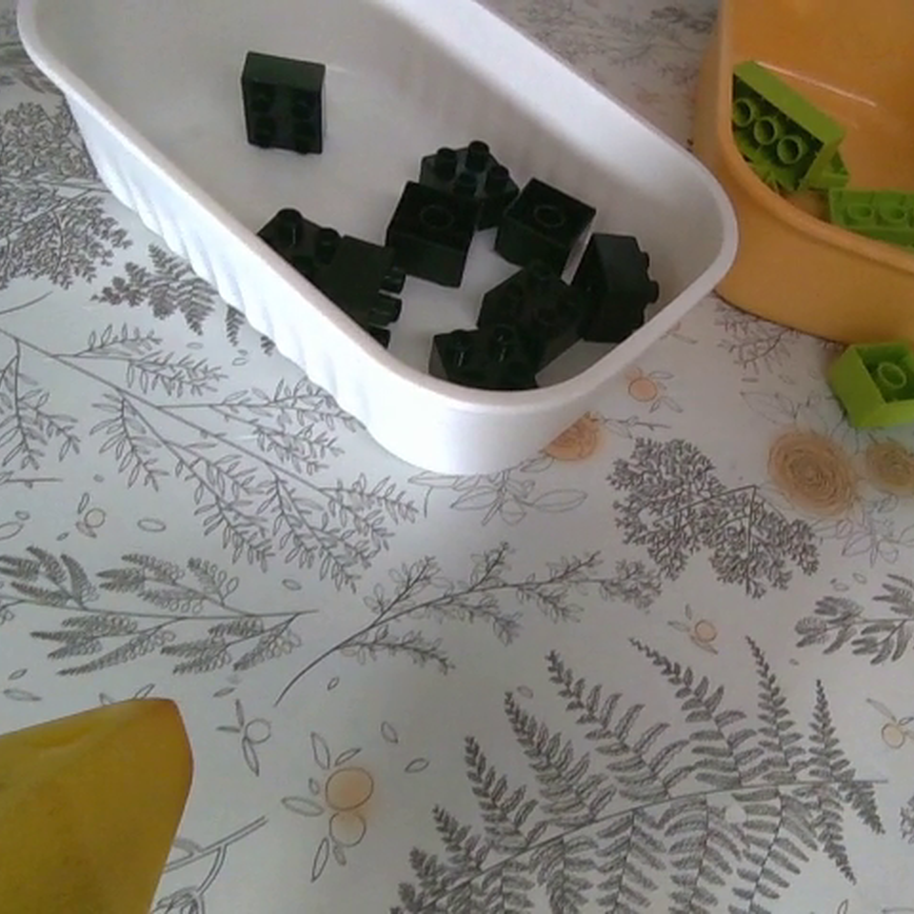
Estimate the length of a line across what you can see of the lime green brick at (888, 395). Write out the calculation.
True size ~ 3.8 cm
Edges: (860, 346), (904, 423)
Apparent size = sqrt((904 - 860)**2 + (423 - 346)**2) = 89 px
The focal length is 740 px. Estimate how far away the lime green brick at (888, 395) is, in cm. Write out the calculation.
Distance = focal length * true size / apparent size = 740 * 3.8 / 89 = 31.6 cm
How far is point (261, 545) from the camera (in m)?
0.235
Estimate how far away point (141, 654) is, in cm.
21.1
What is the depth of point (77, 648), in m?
0.207
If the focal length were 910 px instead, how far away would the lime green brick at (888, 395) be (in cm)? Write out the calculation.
Distance = focal length * true size / apparent size = 910 * 3.8 / 89 = 38.9 cm
